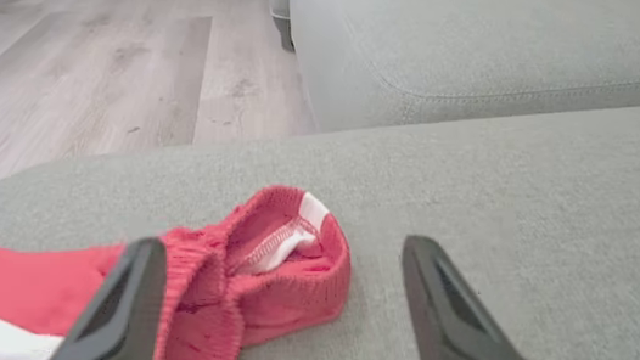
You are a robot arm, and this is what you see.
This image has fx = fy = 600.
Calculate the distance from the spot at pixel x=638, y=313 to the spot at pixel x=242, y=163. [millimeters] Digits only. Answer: 256
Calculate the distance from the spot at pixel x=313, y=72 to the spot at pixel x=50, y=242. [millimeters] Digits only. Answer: 838
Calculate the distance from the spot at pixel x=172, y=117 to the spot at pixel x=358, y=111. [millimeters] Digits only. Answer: 845
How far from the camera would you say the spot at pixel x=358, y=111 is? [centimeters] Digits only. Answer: 72.9
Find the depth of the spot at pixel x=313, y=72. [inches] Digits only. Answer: 44.5
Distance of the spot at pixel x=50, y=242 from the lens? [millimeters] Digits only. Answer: 340
